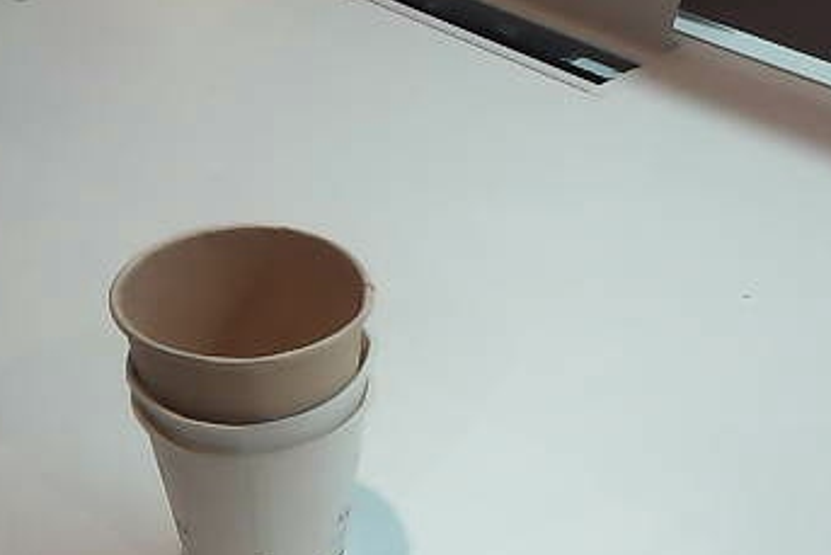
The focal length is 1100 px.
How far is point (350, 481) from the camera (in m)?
0.371
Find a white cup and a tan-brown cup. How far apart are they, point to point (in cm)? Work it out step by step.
White cup: at (258, 490), depth ≈ 33.7 cm
Tan-brown cup: at (241, 321), depth ≈ 37.2 cm
Offset in the image plane ≈ 5.6 cm
Depth offset = 37.2 - 33.7 = 3.5 cm
Distance = √(offset in the image plane² + depth offset²) = √(5.6² + 3.5²) = 6.6 cm
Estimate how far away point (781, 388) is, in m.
0.527
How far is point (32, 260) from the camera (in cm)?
53.9
